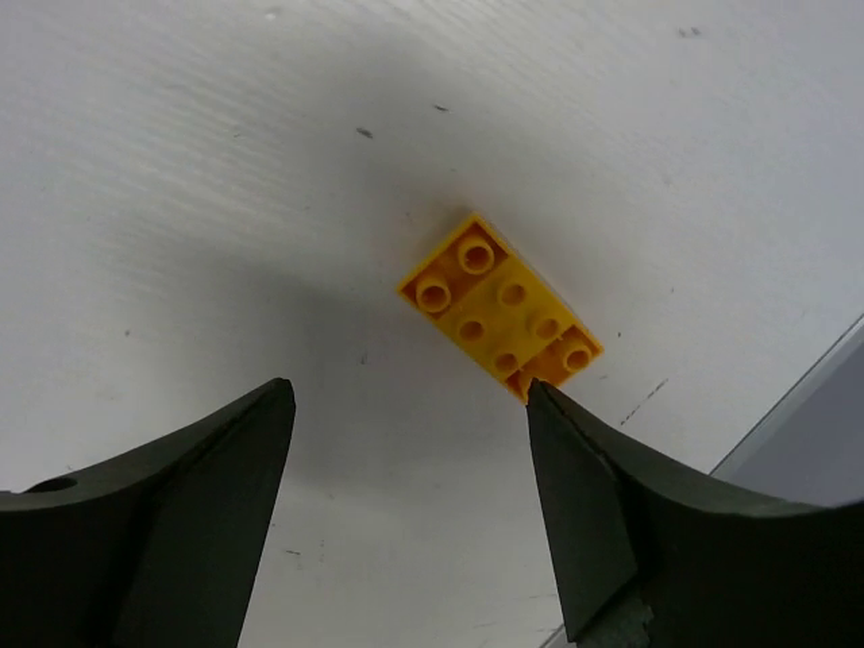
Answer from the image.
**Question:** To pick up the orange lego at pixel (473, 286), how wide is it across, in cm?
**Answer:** 3.0 centimetres

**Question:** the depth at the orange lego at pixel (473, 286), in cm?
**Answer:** 15.1 centimetres

